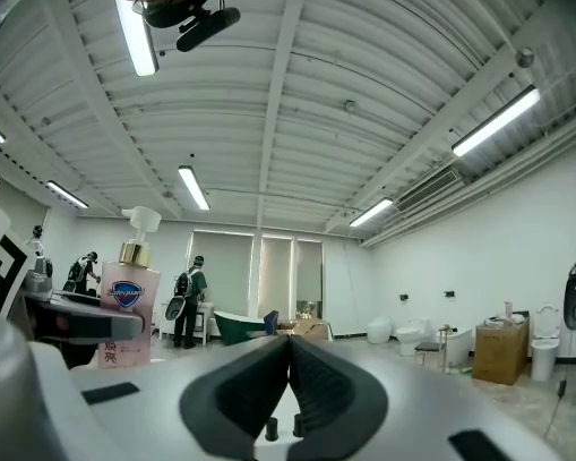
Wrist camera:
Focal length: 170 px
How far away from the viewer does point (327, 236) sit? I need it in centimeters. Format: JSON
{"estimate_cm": 483.2}
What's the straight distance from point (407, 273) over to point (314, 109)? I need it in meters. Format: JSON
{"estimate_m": 3.785}
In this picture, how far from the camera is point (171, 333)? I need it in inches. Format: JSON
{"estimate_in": 116.6}
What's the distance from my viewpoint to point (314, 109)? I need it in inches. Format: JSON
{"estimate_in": 66.7}
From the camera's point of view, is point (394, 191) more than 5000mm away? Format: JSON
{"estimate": false}
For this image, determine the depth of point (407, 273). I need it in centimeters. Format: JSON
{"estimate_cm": 341.4}
